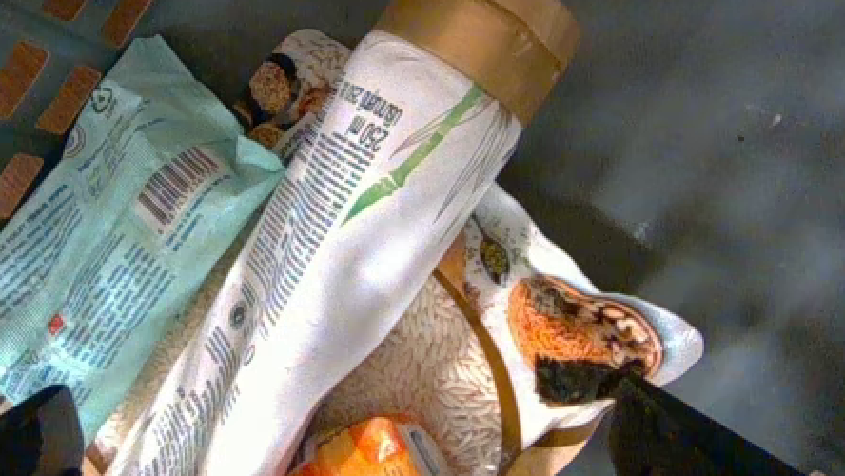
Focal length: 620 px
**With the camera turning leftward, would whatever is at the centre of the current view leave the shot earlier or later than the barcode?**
earlier

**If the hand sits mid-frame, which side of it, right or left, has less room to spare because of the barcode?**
left

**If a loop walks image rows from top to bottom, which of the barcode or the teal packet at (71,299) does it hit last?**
the teal packet

